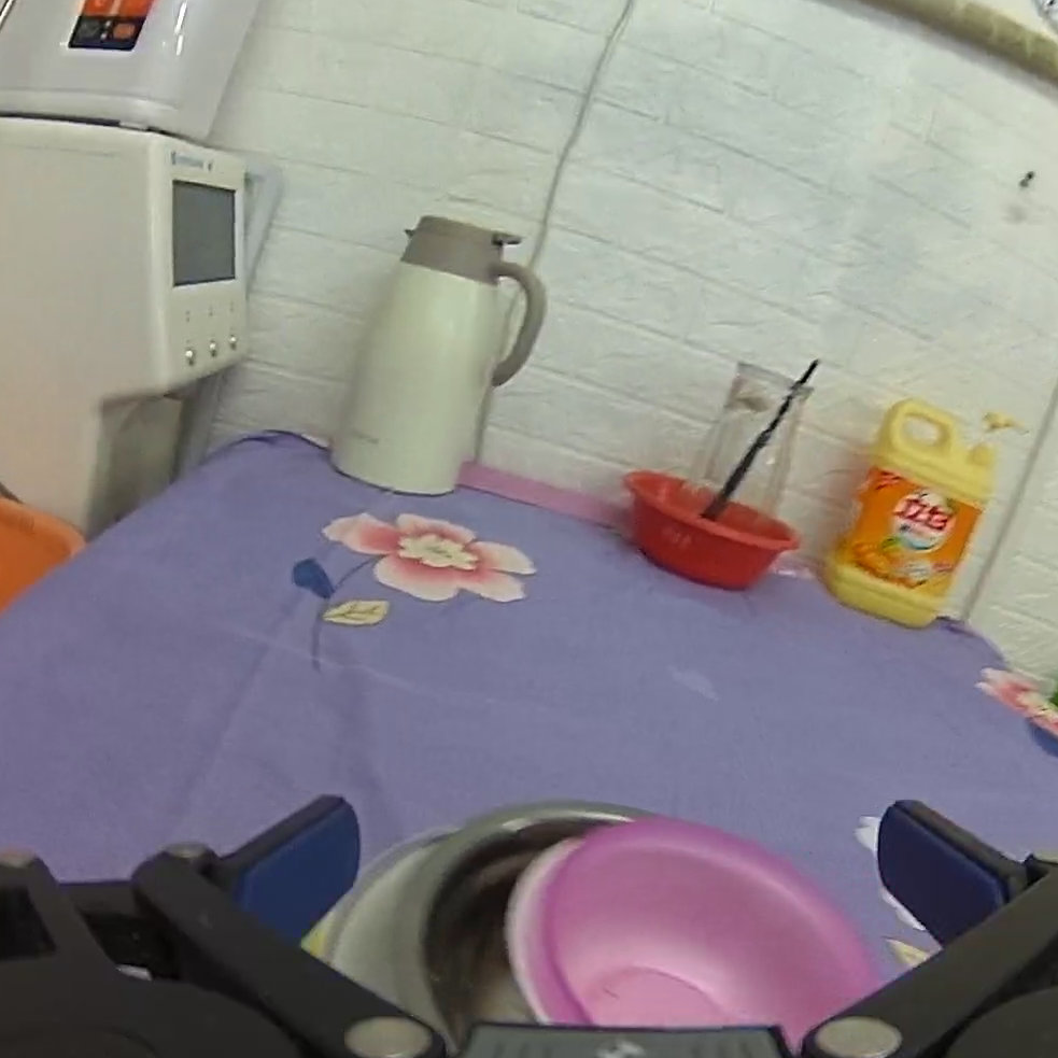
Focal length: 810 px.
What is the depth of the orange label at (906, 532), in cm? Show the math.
True size ≈ 11.2 cm
Edge pixels: (887, 580), (926, 486)
Apparent size = √((926 - 887)² + (580 - 486)²) = 102 px
Distance = focal length · true size / apparent size = 810 · 11.2 / 102 = 88.9 cm
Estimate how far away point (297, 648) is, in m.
0.410
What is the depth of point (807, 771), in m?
0.480
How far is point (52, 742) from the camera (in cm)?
26.5
